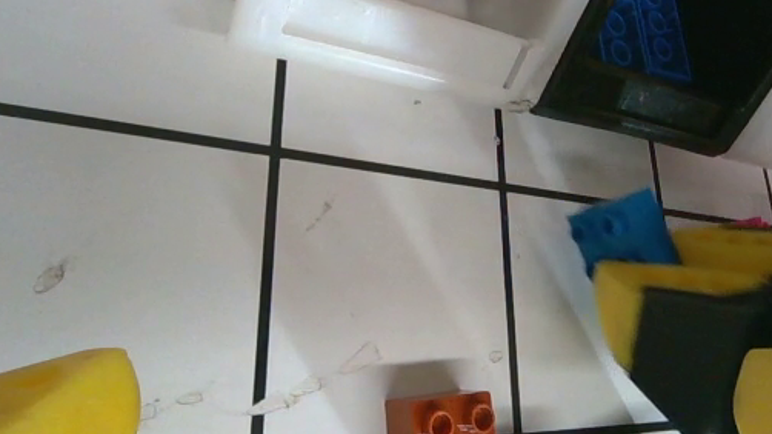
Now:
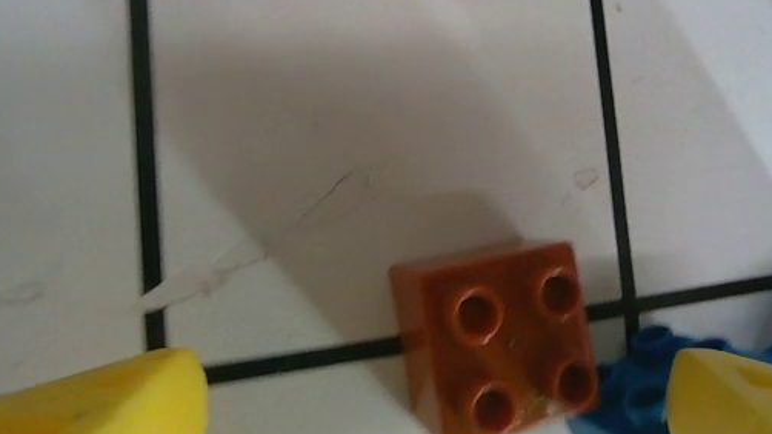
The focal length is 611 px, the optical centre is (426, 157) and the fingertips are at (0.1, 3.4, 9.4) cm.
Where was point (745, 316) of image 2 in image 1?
out of view
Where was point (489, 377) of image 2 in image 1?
out of view
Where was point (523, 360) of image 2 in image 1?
out of view
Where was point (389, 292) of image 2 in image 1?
[384, 416]
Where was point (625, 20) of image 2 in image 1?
[521, 263]
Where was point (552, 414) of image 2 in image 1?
out of view
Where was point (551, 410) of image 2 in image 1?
out of view
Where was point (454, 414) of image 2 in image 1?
out of view
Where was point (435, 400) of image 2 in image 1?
out of view
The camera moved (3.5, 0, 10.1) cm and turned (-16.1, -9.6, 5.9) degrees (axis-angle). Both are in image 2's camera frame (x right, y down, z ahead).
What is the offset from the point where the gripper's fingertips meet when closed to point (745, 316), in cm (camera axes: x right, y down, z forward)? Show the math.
Same point in image 1: out of view, so can't triangulate
Depth ≈ 15.0 cm
Right of the camera = (x − centre x) × depth ÷ focal length = (745 − 426) × 15.0 ÷ 611 = 7.8 cm
Down from the camera = (y − centre y) × depth ÷ focal length = (316 − 157) × 15.0 ÷ 611 = 3.9 cm
From the fingertips = (right, down, depth) − fingertips = (7.8, 3.9, 15.0) − (0.1, 3.4, 9.4) = (7.7, 0.5, 5.6) cm
Would closing now pinch that exact spot? no
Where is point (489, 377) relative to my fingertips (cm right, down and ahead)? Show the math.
Same point in image 1: out of view, so can't triangulate
Depth ≈ 10.4 cm
Right of the camera = (x − centre x) × depth ÷ focal length = (489 − 426) × 10.4 ÷ 611 = 1.1 cm
Down from the camera = (y − centre y) × depth ÷ focal length = (377 − 157) × 10.4 ÷ 611 = 3.7 cm
From the fingertips = (right, down, depth) − fingertips = (1.1, 3.7, 10.4) − (0.1, 3.4, 9.4) = (1.0, 0.3, 1.0) cm
Would closing now pinch that exact spot? maybe
